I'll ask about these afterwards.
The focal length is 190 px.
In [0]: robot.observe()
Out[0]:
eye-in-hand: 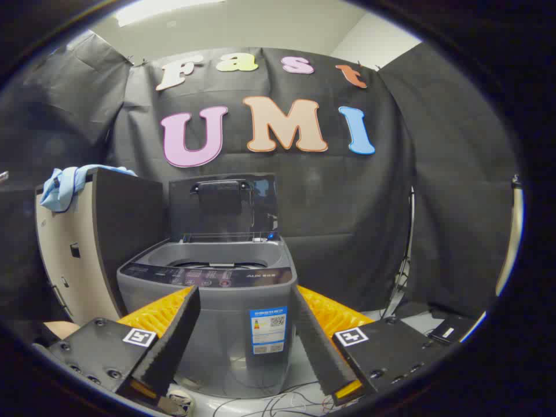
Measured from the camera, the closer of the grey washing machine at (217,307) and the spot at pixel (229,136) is the grey washing machine at (217,307).
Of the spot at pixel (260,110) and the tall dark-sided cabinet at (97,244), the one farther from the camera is the spot at pixel (260,110).
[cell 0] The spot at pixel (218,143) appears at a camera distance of 648 millimetres.
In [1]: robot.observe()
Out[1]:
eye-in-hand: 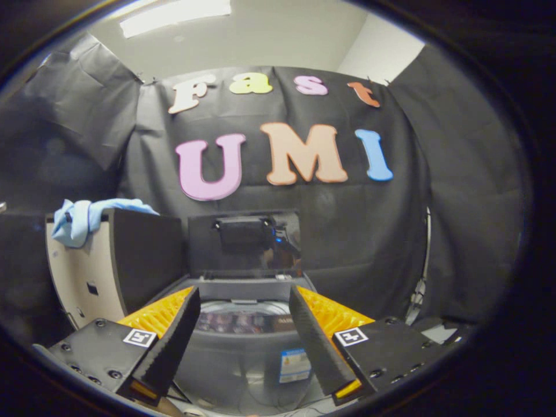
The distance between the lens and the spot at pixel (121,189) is 606 millimetres.
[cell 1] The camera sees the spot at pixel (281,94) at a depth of 746 millimetres.
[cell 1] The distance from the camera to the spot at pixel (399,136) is 764 millimetres.
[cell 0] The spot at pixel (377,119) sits 753 millimetres from the camera.
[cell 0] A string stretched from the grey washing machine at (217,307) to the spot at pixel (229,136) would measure 651 millimetres.
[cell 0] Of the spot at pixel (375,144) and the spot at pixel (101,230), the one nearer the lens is the spot at pixel (101,230).
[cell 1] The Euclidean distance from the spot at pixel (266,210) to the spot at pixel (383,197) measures 497 millimetres.
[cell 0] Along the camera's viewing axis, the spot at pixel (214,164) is 653 millimetres out.
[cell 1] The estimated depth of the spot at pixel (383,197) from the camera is 716 millimetres.
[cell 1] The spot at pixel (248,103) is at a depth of 726 millimetres.
